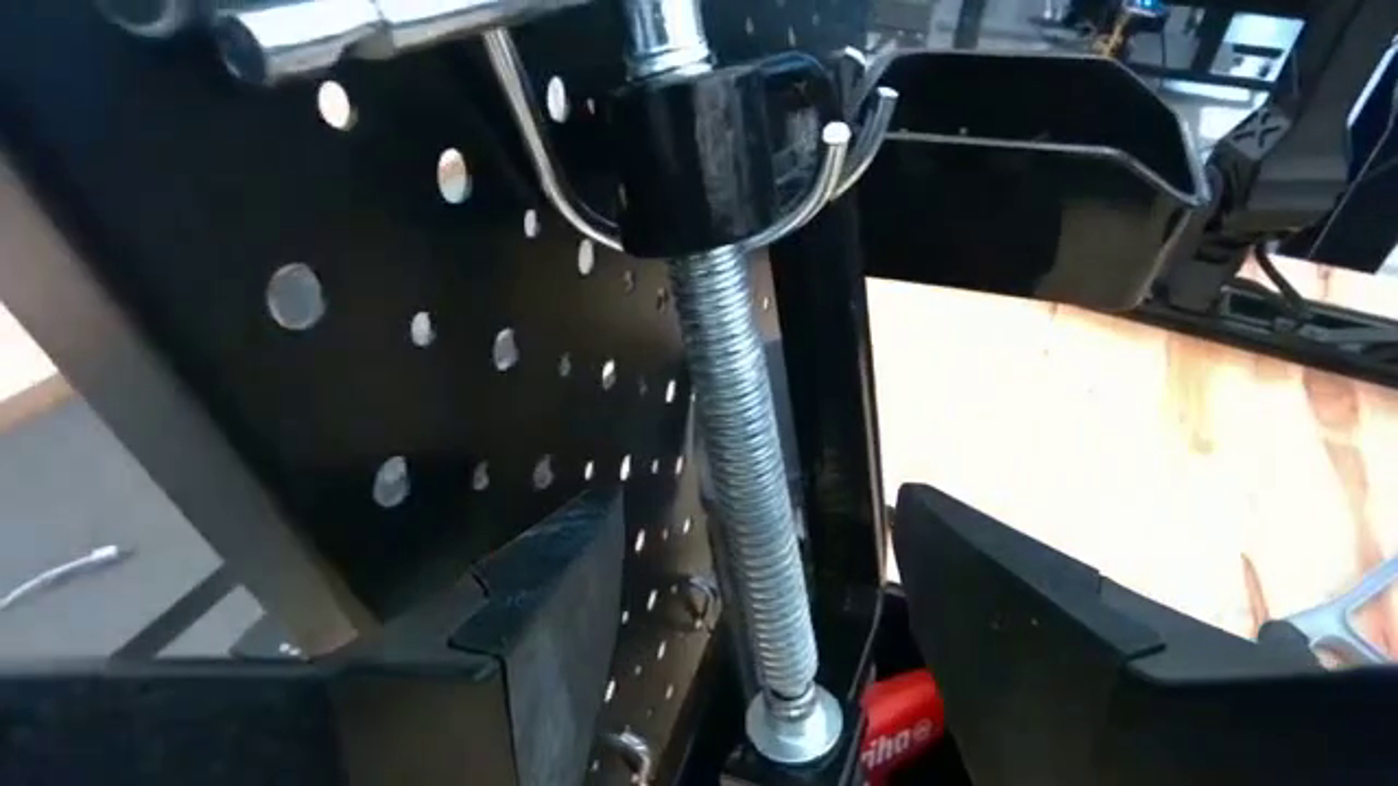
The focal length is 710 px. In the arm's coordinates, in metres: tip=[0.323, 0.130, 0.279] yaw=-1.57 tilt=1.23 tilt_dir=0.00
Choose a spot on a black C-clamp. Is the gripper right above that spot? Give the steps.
Black C-clamp: at (721, 153)
Going straight down, the gripper lands at: (767, 560)
Offset right in the picture ≈ -0.006 m
Offset up in the picture ≈ 0.020 m
Picture right, in the arm's axes = (cos(yaw), sin(yaw)) = (cos(-1.57), sin(-1.57)) = (0.001, -1.000)
Picture up, in the arm's axes = (-sin(yaw), cos(yaw)) = (1.000, 0.001)
Move = offset right × picture right + offset up × picture up = -0.006 × (0.001, -1.000) + 0.020 × (1.000, 0.001) = (0.020, 0.006) m
Target = tip + move = (0.323, 0.130) + (0.020, 0.006) = (0.343, 0.136) m
Length of the move = √(0.020² + 0.006²) = 0.021 m
Lined up (within 0.02 m)? 0.021 ≥ 0.02, so no
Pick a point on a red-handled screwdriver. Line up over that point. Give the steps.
Red-handled screwdriver: at (885, 712)
Going straight down, the gripper lands at: (767, 560)
Offset right in the picture ≈ 0.040 m
Offset up in the picture ≈ 0.026 m (measured parallel to the ground, though from here the point appears below the landing spot)
Picture right, in the arm's axes = (cos(yaw), sin(yaw)) = (cos(-1.57), sin(-1.57)) = (0.001, -1.000)
Picture up, in the arm's axes = (-sin(yaw), cos(yaw)) = (1.000, 0.001)
Move = offset right × picture right + offset up × picture up = 0.040 × (0.001, -1.000) + 0.026 × (1.000, 0.001) = (0.026, -0.040) m
Target = tip + move = (0.323, 0.130) + (0.026, -0.040) = (0.349, 0.090) m
Length of the move = √(0.026² + (-0.040)²) = 0.048 m
Lined up already (within 0.02 m)? 0.048 ≥ 0.02, so no
